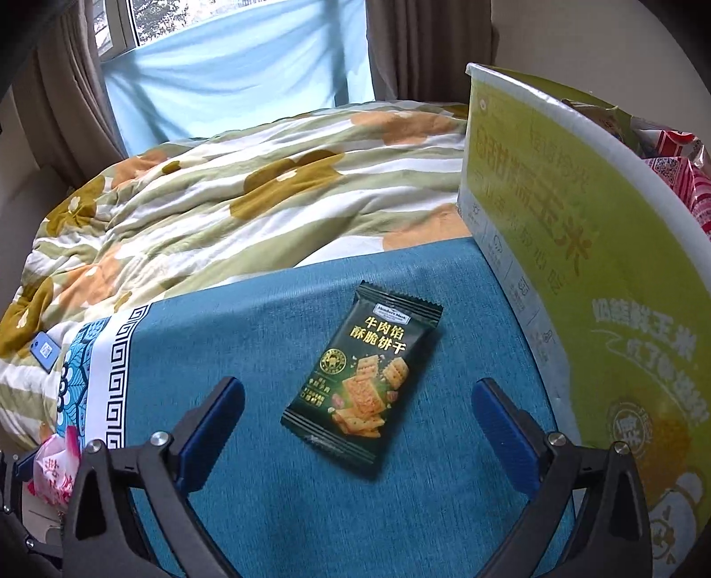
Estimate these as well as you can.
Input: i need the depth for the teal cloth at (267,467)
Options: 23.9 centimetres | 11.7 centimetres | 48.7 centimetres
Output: 11.7 centimetres
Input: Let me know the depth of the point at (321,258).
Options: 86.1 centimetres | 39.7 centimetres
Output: 39.7 centimetres
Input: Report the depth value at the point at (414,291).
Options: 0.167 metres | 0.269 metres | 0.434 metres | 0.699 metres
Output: 0.167 metres
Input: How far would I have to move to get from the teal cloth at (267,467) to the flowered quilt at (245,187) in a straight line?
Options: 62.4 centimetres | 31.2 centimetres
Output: 62.4 centimetres
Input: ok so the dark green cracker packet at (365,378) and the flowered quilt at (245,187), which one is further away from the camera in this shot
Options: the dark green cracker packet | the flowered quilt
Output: the flowered quilt
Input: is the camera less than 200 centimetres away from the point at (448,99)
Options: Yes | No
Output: Yes
